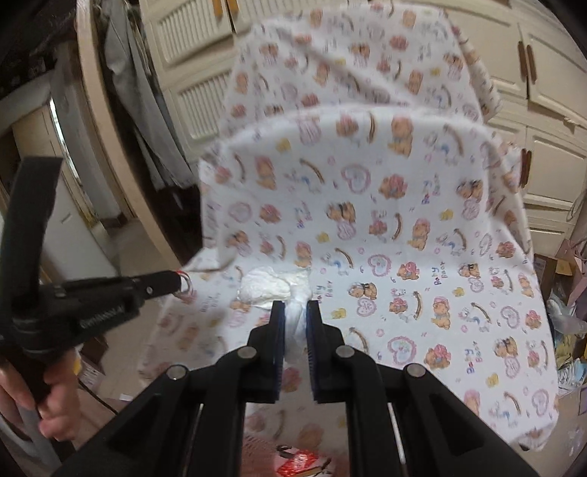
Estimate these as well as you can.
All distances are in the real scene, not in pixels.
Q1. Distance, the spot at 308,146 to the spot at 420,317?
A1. 23.9 cm.

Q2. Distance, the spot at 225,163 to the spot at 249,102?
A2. 21.8 cm.

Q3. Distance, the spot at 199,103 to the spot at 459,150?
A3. 57.4 cm.

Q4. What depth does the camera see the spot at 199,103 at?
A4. 49.0 cm.

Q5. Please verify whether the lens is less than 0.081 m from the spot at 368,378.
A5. Yes.

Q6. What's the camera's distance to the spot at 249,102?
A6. 40.4 cm.

